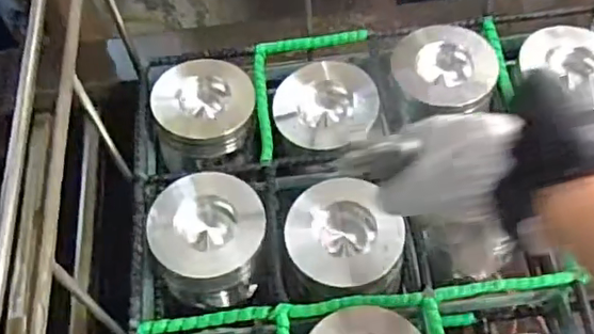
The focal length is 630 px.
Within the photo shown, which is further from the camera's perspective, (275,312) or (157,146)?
(157,146)

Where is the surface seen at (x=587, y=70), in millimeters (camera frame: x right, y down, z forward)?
(305, -101, 660)

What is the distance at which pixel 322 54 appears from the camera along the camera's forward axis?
0.73 metres

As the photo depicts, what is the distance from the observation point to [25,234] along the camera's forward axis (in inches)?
27.69

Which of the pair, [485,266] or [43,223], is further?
[43,223]

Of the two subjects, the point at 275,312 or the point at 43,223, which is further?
the point at 43,223

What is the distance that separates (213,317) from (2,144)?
467 mm

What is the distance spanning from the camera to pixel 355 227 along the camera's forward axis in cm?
60.2

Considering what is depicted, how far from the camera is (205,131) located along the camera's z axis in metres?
0.69

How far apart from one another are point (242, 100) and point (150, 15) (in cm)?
77.3

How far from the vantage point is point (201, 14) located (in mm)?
1356

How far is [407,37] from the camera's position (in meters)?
0.69

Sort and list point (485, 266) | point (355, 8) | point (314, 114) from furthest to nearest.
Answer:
1. point (355, 8)
2. point (314, 114)
3. point (485, 266)

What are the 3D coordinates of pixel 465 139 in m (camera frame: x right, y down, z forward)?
(0.102, -0.017, 0.381)

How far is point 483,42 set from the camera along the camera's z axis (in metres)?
0.68

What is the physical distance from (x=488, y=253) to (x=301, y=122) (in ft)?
0.96

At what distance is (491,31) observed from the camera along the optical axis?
688 millimetres

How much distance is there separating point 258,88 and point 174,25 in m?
0.76

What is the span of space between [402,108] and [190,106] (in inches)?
9.05

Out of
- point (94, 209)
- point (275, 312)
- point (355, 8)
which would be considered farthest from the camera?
point (355, 8)

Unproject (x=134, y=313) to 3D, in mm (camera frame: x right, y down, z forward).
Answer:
(-145, 131, 560)

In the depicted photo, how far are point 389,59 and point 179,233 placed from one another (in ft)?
0.96

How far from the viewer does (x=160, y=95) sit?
2.193 feet
